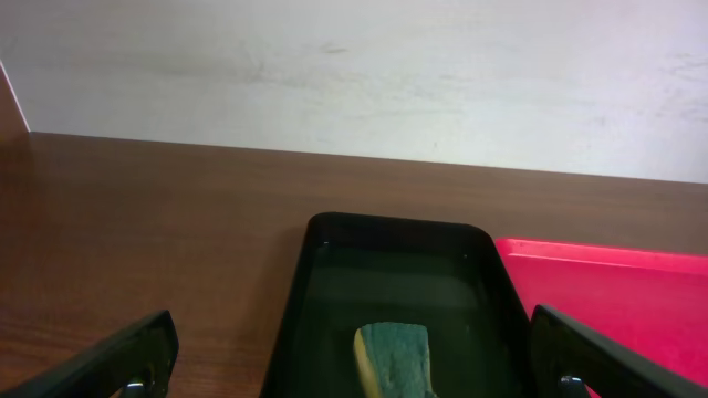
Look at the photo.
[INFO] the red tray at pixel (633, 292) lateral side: right
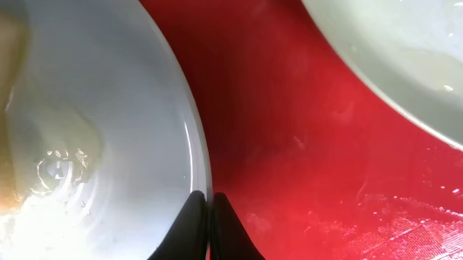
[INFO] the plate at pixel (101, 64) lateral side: left
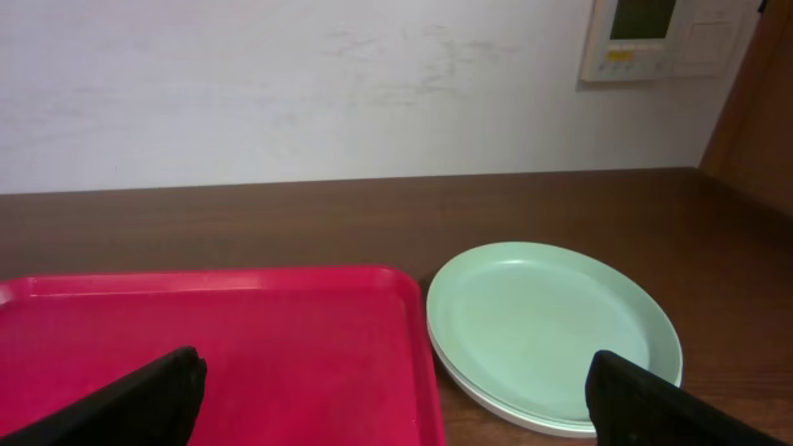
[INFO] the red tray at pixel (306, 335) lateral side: left
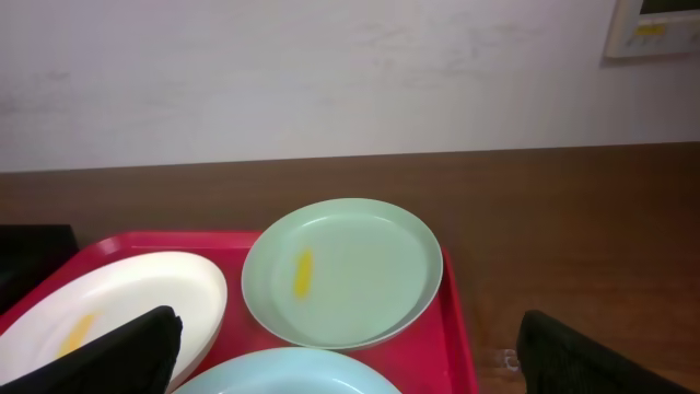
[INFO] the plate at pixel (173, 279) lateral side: left
